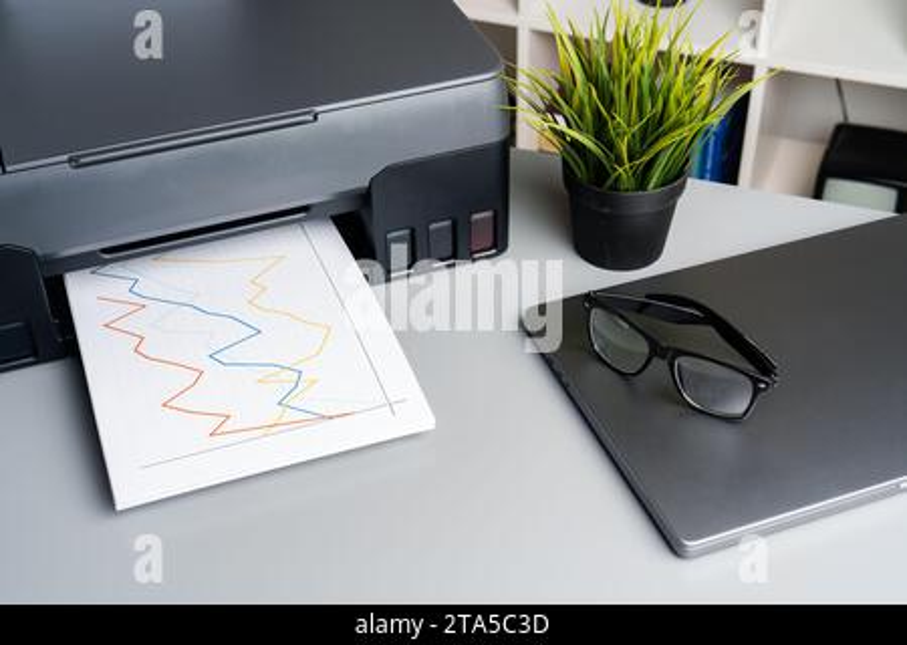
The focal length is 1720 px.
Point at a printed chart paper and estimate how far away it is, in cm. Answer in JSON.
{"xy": [236, 361], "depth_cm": 115.7}
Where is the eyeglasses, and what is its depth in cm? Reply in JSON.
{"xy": [682, 363], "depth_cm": 114.2}
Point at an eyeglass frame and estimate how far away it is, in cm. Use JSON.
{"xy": [674, 353], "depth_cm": 114.1}
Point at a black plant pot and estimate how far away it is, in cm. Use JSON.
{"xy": [621, 222], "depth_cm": 124.1}
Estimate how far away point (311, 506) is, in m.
1.098
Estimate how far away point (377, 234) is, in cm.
125.0
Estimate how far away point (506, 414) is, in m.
1.158
